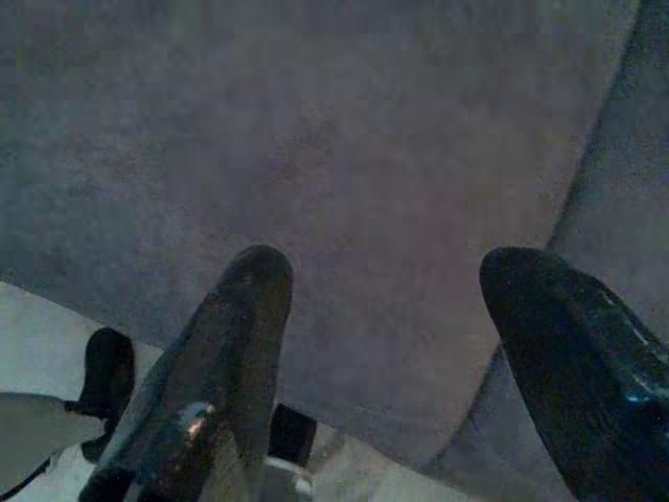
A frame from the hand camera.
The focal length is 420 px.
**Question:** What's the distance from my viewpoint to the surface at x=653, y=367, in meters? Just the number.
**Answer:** 0.057

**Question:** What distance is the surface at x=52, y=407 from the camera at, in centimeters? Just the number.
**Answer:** 49.2

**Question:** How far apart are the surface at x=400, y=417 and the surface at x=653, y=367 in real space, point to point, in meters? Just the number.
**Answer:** 0.210

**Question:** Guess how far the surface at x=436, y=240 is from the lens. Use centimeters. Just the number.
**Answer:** 23.3

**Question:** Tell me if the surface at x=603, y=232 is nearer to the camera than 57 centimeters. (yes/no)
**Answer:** yes

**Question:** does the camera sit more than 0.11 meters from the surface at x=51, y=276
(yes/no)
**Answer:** yes

